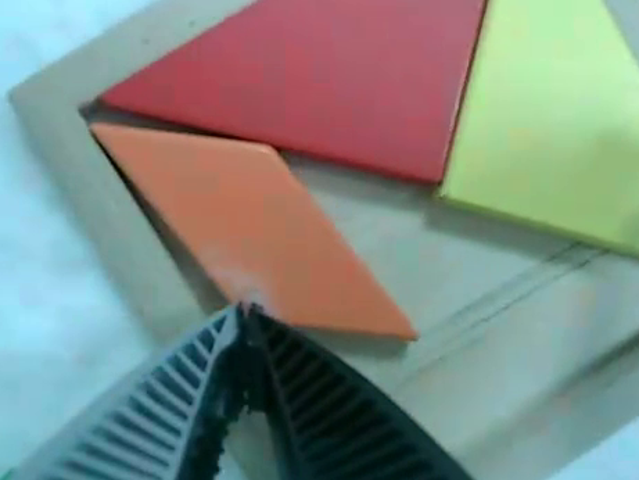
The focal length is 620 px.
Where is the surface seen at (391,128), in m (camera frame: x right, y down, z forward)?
(0.014, -0.022, 0.125)

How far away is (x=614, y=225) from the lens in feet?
0.432

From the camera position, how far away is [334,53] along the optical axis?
0.123m

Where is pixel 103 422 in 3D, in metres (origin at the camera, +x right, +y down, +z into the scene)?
(-0.032, 0.027, 0.092)

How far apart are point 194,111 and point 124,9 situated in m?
0.027

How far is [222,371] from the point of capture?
0.362ft

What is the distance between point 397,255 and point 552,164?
3.6 centimetres

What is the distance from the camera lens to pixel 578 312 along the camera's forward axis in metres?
0.137

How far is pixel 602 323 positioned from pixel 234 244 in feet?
0.261

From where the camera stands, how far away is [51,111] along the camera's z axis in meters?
0.118

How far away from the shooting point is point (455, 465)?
3.44 inches

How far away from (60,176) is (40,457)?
2.25 inches

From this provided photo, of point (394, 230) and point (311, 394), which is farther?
point (394, 230)

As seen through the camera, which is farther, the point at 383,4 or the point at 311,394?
the point at 383,4

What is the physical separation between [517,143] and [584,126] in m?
0.014

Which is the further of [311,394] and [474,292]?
[474,292]

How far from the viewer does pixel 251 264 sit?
12.6 centimetres

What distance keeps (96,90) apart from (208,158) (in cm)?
2.5

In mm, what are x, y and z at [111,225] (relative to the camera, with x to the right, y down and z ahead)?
(-41, -3, 122)

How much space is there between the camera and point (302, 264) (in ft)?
0.417

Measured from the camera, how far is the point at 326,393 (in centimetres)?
10.2
